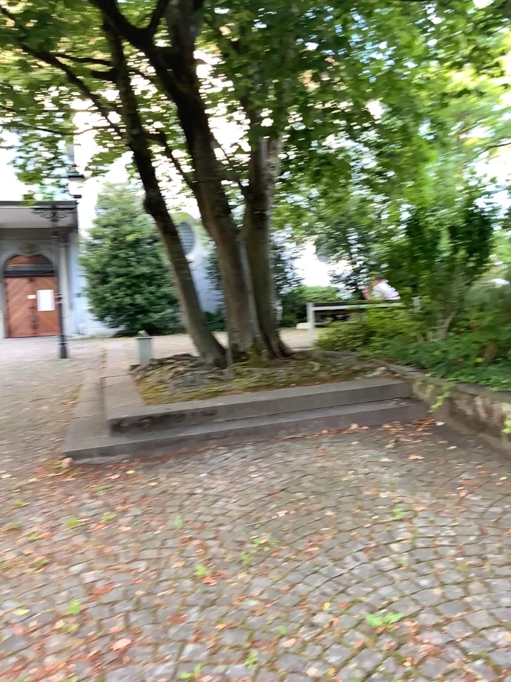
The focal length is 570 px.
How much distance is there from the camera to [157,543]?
9.49 ft

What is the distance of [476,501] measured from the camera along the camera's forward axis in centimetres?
312

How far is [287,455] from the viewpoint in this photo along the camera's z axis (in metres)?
4.25

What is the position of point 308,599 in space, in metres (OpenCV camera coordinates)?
(0.22, 1.07, 2.29)

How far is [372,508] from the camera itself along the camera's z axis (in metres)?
3.13

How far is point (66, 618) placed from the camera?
2.29 meters

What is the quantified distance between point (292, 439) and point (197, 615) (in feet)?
8.13

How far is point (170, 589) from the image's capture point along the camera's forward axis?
2.45 meters

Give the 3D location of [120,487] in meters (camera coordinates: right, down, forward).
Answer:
(-0.89, 1.02, 3.75)

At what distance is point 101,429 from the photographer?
4875 mm

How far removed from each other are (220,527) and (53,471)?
1.69 metres

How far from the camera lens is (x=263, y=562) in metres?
2.62

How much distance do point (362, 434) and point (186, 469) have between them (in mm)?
1467

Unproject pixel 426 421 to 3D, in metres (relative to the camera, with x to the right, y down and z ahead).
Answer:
(1.45, 0.74, 4.77)

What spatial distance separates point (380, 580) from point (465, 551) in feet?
1.56

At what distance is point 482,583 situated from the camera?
231cm

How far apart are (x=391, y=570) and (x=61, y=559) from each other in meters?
1.58
